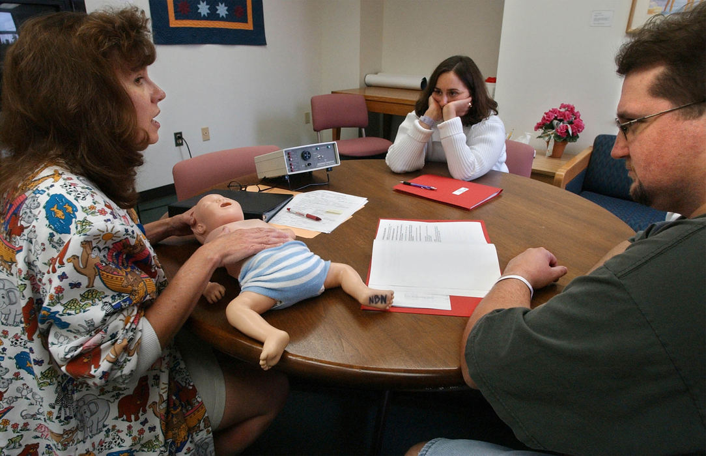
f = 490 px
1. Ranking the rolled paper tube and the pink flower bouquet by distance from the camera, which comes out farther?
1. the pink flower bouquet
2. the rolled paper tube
2
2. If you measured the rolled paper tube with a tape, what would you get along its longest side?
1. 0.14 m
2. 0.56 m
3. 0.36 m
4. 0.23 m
2
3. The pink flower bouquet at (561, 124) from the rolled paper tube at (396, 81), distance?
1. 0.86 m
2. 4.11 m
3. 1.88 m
3
